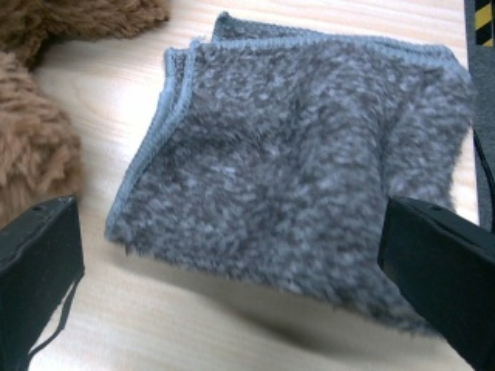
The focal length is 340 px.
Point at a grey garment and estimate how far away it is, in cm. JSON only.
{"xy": [311, 122], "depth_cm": 14.5}
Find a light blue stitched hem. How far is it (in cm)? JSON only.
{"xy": [172, 110], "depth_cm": 15.8}
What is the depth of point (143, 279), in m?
0.143
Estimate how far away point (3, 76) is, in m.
0.123
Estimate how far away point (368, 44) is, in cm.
16.6
